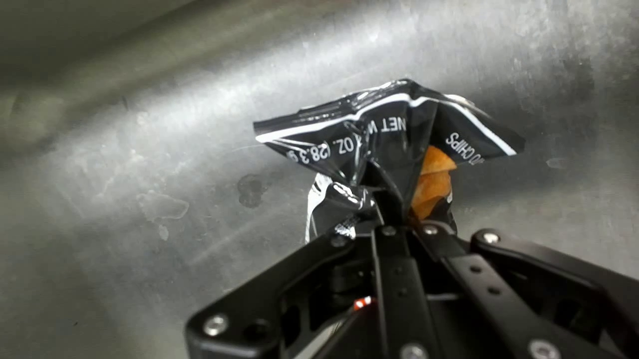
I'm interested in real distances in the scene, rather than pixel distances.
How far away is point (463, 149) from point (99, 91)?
221 mm

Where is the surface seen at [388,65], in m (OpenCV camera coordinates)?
(0.039, -0.065, 0.216)

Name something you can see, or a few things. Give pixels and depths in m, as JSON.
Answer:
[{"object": "black packet", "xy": [390, 144], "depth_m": 0.136}]

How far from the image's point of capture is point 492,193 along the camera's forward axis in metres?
0.235

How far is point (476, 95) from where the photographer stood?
217 millimetres

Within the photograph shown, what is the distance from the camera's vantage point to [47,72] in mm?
217

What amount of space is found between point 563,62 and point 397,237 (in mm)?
165

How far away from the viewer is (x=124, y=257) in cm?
26.3

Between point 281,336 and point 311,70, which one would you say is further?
point 311,70

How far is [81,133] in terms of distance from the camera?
24.1cm

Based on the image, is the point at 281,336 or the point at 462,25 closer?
the point at 281,336

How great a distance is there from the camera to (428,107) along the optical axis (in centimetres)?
13.3

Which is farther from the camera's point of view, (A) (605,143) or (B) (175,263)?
(B) (175,263)

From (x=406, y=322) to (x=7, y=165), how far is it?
10.05 inches

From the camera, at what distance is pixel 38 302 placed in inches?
8.39

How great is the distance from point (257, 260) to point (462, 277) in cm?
19.5

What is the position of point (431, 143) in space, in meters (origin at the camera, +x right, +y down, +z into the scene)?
(0.042, -0.012, 0.141)

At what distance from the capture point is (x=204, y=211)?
256 mm
